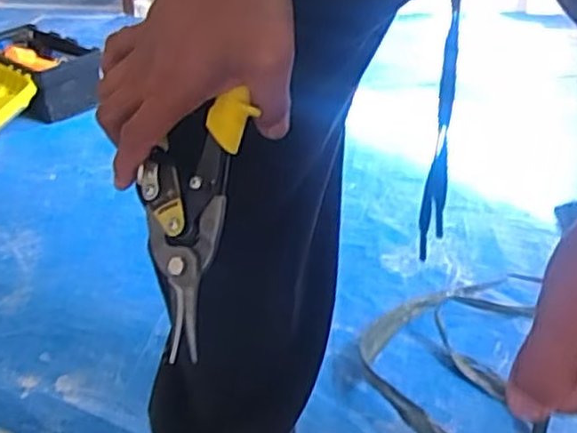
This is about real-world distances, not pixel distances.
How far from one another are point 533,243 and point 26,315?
2.701 feet

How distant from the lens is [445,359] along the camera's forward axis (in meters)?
0.965

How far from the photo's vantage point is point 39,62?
170.3cm

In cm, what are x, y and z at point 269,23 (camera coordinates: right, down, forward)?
(-1.2, -11.6, 40.6)

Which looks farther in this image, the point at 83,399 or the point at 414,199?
the point at 414,199

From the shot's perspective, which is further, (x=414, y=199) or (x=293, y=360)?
(x=414, y=199)

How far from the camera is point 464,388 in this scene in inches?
36.41

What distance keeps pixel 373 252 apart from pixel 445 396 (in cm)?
30.3

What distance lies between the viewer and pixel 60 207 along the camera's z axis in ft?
4.249

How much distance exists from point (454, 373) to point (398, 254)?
0.871 ft

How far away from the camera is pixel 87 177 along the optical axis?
1.390 meters

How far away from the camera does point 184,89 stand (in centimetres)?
41.5

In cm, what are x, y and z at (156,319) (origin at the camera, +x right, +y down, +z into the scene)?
(-19.8, 15.4, 101.3)

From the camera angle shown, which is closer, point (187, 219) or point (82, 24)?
point (187, 219)

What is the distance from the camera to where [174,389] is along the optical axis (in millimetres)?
696

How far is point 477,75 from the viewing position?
211.5 centimetres

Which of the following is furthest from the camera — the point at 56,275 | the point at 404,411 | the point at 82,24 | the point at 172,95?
the point at 82,24

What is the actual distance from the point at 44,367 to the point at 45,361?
0.013 m

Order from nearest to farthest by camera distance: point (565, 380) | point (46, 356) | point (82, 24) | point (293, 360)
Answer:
point (565, 380) → point (293, 360) → point (46, 356) → point (82, 24)

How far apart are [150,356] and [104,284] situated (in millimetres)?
193

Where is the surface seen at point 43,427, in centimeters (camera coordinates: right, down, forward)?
(-31.9, 27.4, 86.5)

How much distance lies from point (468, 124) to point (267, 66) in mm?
1773

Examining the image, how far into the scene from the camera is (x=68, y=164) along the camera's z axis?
1433mm
